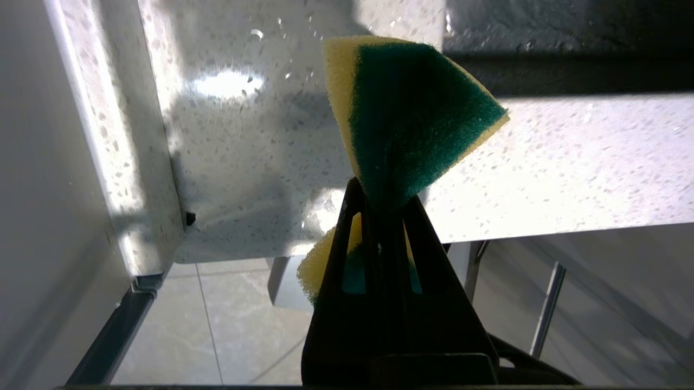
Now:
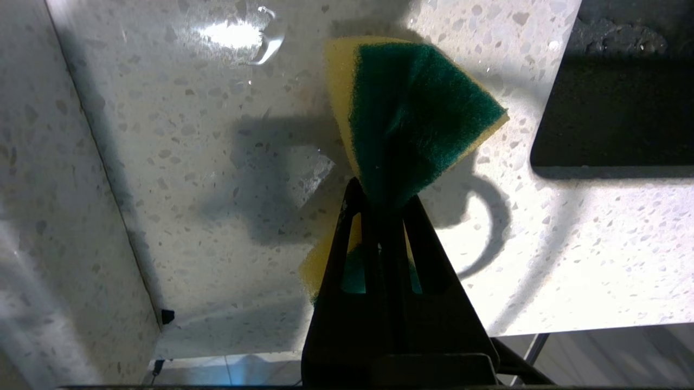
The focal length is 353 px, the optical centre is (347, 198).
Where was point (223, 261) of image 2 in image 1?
[232, 168]
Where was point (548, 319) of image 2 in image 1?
[485, 224]
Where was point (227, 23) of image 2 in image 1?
out of view
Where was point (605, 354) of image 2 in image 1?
[595, 346]
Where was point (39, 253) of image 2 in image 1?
[125, 116]
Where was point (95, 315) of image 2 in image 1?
[149, 179]
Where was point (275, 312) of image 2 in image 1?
[271, 215]
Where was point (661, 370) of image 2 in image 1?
[643, 351]
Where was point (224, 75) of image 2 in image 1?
[234, 25]
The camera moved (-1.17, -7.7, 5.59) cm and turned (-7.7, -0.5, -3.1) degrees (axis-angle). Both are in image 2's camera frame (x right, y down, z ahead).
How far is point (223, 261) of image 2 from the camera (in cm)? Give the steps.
Match in image 1: (232, 168)
Lens distortion: small
With the camera's turn undone = (232, 168) rotated by (7.7, 0.5, 3.1) degrees = (236, 113)
Shift in y = 113 - 261 = -148 px
Pixels from centre = 113 - 198 = -85 px
Depth = (focal length * move down - pixels from centre * move ahead) / shift = (353 * (-7.7) - (-85) * 5.59) / (-148) = (-2718.1 - (-475.15)) / (-148) = -2242.95 / (-148) = 15.2 cm
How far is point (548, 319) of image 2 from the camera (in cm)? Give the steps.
Match in image 1: (485, 224)
Lens distortion: small
With the camera's turn undone = (485, 224) rotated by (7.7, 0.5, 3.1) degrees = (488, 184)
Shift in y = 184 - 319 = -135 px
Pixels from centre = 184 - 198 = -14 px
Depth = (focal length * move down - pixels from centre * move ahead) / shift = (353 * (-7.7) - (-14) * 5.59) / (-135) = (-2718.1 - (-78.26)) / (-135) = -2639.84 / (-135) = 19.6 cm
